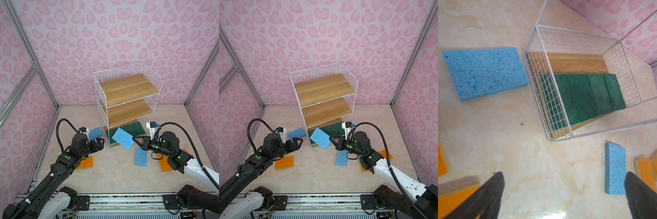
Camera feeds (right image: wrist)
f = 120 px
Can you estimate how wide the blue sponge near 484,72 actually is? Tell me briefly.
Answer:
Around 79 millimetres, I'd say.
